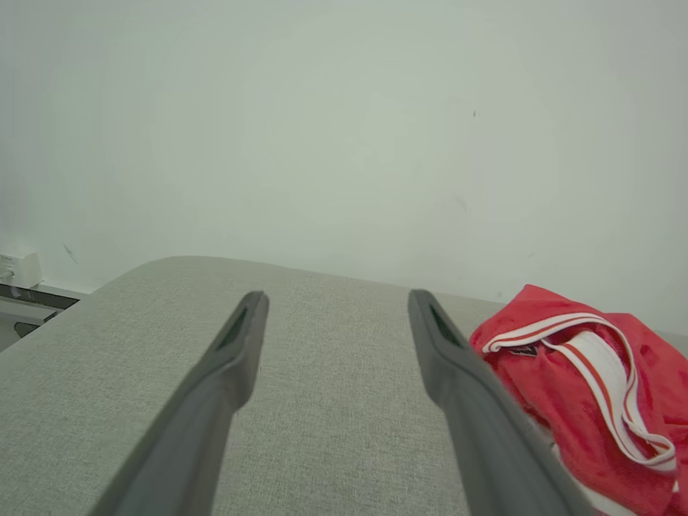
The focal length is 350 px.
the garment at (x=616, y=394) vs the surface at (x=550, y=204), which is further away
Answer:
The surface at (x=550, y=204)
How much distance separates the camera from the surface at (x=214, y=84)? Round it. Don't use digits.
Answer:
Sixty-seven centimetres
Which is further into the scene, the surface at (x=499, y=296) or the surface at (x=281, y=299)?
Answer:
The surface at (x=499, y=296)
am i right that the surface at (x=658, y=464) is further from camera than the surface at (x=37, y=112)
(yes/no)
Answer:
No
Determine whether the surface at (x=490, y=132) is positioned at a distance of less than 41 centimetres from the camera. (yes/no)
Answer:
No
